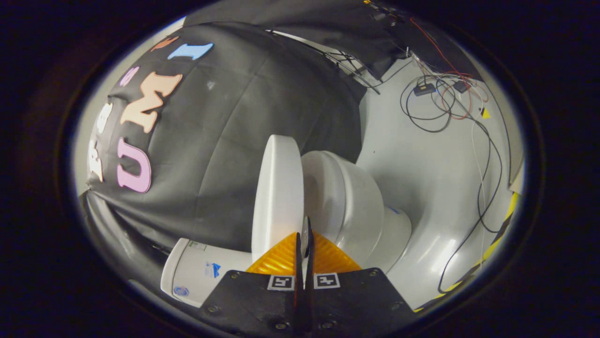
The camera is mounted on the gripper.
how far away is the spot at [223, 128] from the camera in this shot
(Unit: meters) 0.572 m from the camera.
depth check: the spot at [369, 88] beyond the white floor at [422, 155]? yes
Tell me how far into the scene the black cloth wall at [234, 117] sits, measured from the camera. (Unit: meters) Depth: 0.572 m.
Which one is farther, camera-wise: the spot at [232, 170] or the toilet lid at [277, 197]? My answer is the spot at [232, 170].
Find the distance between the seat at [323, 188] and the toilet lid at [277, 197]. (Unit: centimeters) They're about 10.8 cm apart.
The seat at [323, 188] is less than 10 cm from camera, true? no
